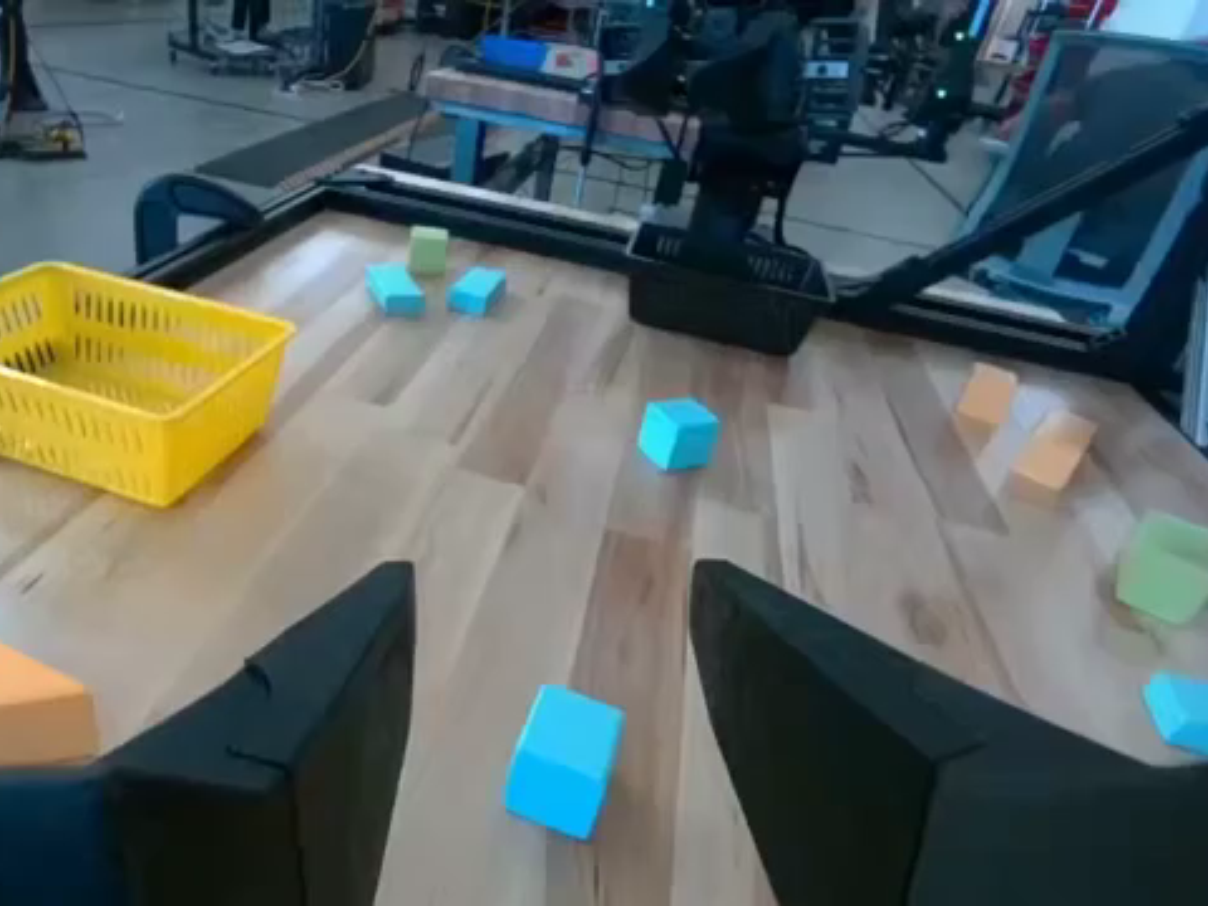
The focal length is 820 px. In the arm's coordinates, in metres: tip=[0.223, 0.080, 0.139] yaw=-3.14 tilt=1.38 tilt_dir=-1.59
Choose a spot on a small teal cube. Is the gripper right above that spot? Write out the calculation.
Small teal cube: pixel (567, 751)
Where the gripper would land: below the picture
Error right in the picture ~ 0.032 m
Error up in the picture ~ 0.086 m
Picture right, in the arm's axes = (cos(yaw), sin(yaw)) = (cos(-3.14), sin(-3.14)) = (-1.000, -0.002)
Picture up, in the arm's axes = (-sin(yaw), cos(yaw)) = (0.002, -1.000)
Move = error right * picture right + error up * picture up = 0.032 * (-1.000, -0.002) + 0.086 * (0.002, -1.000) = (-0.032, -0.086) m
New position = tip + move = (0.223, 0.080) + (-0.032, -0.086) = (0.191, -0.006) m
Length of the move = sqrt((-0.032)**2 + (-0.086)**2) = 0.092 m
Lined up (within 0.02 m)? 0.092 >= 0.02, so no
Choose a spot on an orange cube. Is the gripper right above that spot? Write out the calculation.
Orange cube: pixel (1, 713)
Where the gripper would land: below the picture
Error right in the picture ~ -0.139 m
Error up in the picture ~ 0.083 m
Picture right, in the arm's axes = (cos(yaw), sin(yaw)) = (cos(-3.14), sin(-3.14)) = (-1.000, -0.002)
Picture up, in the arm's axes = (-sin(yaw), cos(yaw)) = (0.002, -1.000)
Move = error right * picture right + error up * picture up = -0.139 * (-1.000, -0.002) + 0.083 * (0.002, -1.000) = (0.139, -0.083) m
New position = tip + move = (0.223, 0.080) + (0.139, -0.083) = (0.362, -0.003) m
Length of the move = sqrt(0.139**2 + (-0.083)**2) = 0.162 m
Lined up (within 0.02 m)? 0.162 >= 0.02, so no
